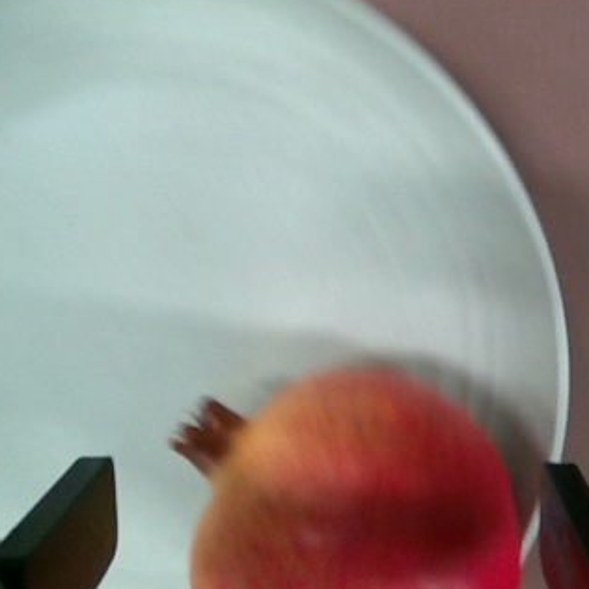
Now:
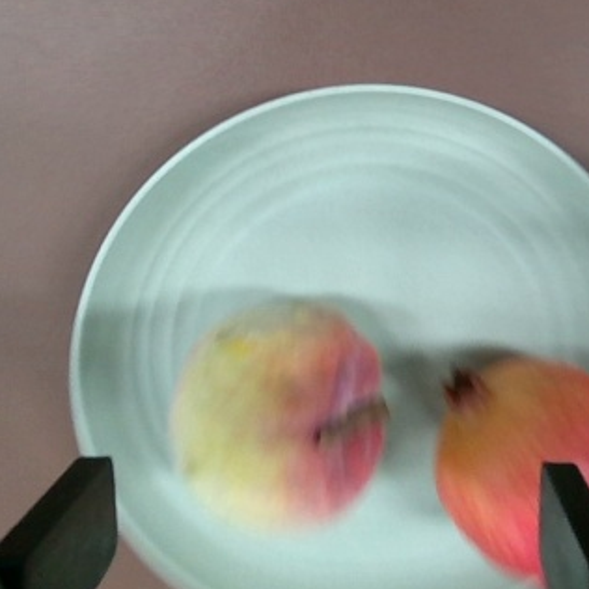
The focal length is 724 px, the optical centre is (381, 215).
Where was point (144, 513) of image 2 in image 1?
out of view
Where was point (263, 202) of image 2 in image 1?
[17, 107]
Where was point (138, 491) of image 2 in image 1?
out of view
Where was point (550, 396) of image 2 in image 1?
[362, 453]
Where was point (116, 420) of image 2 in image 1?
out of view
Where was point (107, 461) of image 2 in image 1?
on the gripper
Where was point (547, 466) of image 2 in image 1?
on the gripper
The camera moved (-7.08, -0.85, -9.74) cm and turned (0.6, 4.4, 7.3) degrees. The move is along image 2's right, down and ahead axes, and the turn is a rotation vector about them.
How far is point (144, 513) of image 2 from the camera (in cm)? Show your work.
In image 1: out of view, so can't triangulate
Depth: about 28.8 cm
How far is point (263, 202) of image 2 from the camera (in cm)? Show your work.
In image 1: (17, 107)
Lens distortion: small
Corrected for the turn = (17, 107) rotated by (-0.6, -4.4, -7.3) degrees = (-66, 163)
Shift in x = -66 - 263 = -329 px
Pixels from centre = -66 - 381 = -447 px
Depth = (focal length * move right - pixels from centre * move ahead) / shift = (724 * (-7.08) - (-447) * (-9.74)) / (-329) = (-5125.92 - 4353.78) / (-329) = -9479.7 / (-329) = 28.8 cm
